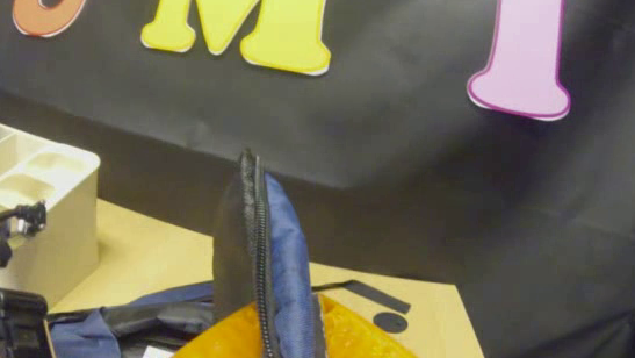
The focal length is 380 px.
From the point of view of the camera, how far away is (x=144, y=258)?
1.892ft

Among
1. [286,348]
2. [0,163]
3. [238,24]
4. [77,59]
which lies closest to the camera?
[286,348]

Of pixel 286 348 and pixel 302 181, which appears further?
pixel 302 181

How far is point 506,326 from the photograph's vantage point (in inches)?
24.36

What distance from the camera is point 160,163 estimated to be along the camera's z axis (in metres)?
0.662

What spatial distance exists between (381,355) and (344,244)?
1.844 feet

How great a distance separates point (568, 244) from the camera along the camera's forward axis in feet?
1.763

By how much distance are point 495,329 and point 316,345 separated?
68.6 cm

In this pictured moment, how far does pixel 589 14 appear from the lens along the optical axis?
0.409 meters

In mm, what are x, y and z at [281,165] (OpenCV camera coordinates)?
(-57, -25, 612)

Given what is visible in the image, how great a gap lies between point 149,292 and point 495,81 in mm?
603

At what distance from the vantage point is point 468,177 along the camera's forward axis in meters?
0.555

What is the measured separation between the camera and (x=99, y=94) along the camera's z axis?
0.653 m

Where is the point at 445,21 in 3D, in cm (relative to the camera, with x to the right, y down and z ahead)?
(19.1, -25.6, 49.3)

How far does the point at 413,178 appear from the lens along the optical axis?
57.5 cm

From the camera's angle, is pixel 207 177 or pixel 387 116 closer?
pixel 387 116

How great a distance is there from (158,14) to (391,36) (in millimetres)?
421

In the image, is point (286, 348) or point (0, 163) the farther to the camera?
point (0, 163)

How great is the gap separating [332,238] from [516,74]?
419 millimetres

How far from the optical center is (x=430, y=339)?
0.518m

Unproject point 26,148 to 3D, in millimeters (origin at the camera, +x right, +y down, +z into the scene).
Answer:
(-454, -49, 469)

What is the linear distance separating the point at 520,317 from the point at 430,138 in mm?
431

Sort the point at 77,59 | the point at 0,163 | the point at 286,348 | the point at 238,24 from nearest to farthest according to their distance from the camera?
the point at 286,348 → the point at 0,163 → the point at 238,24 → the point at 77,59
